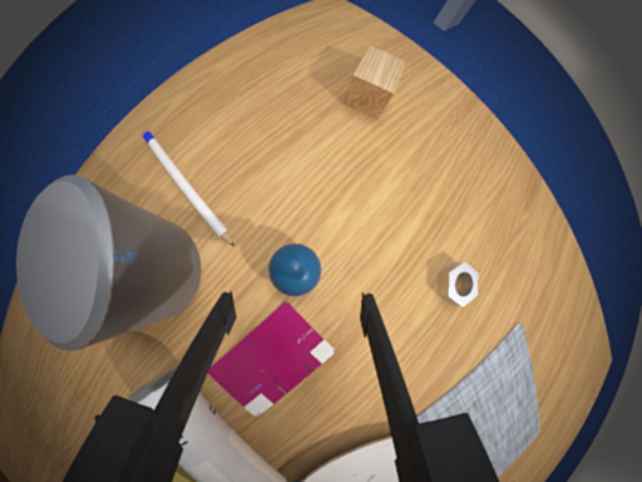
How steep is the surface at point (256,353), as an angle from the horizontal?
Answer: 0°
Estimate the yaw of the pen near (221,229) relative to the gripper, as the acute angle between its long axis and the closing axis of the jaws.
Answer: 46°
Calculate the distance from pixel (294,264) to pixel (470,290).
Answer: 14.7 cm
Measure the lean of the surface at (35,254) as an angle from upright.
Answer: 90°
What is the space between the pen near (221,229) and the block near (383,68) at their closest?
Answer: 14.6 cm
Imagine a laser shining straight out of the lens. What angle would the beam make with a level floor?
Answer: 79°
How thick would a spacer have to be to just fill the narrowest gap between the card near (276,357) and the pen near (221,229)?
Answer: 5.4 cm
